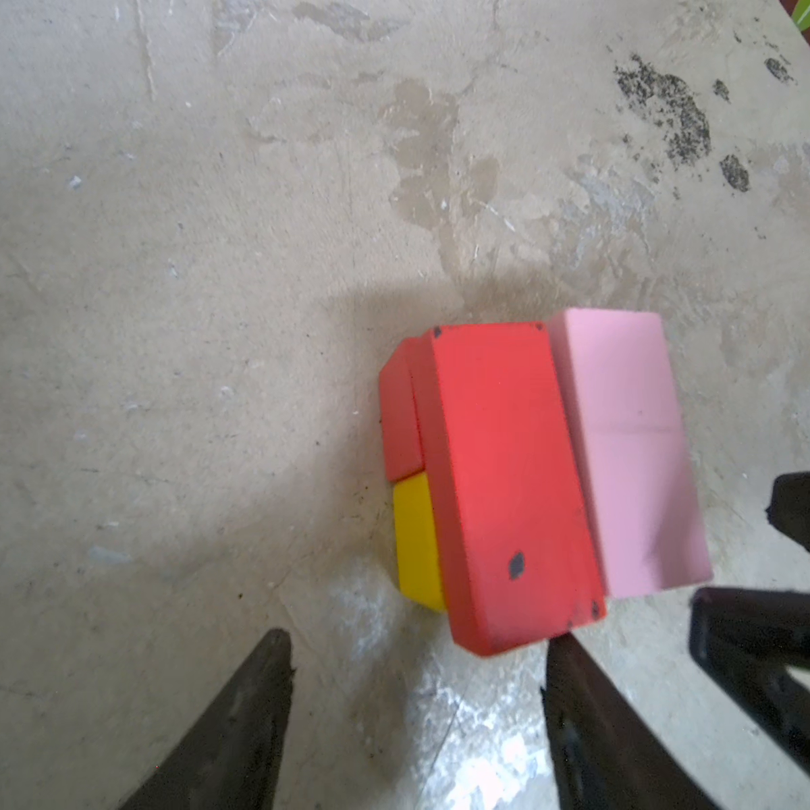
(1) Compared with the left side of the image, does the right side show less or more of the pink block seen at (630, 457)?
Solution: More
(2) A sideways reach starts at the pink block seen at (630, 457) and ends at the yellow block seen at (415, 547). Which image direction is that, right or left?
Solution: Left
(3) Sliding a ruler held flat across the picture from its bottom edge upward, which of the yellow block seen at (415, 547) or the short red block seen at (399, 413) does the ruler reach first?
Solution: The yellow block
